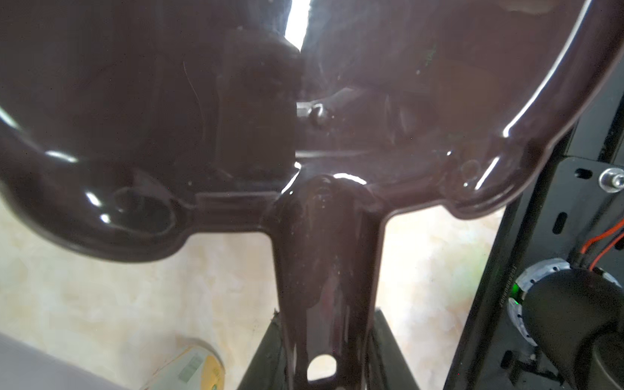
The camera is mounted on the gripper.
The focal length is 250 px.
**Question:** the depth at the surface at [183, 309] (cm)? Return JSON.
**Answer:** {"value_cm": 28.1}

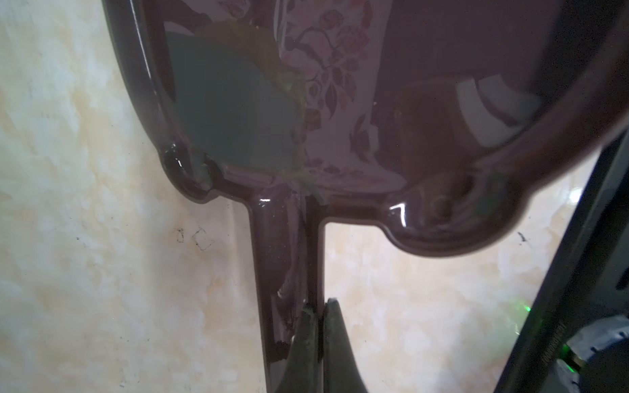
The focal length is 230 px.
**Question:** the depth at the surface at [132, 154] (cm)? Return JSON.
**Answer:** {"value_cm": 13.9}

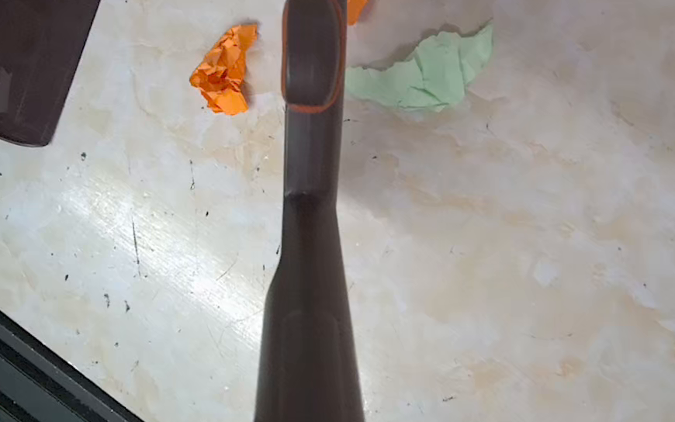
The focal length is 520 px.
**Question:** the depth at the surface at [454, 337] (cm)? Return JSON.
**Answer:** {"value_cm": 32.6}

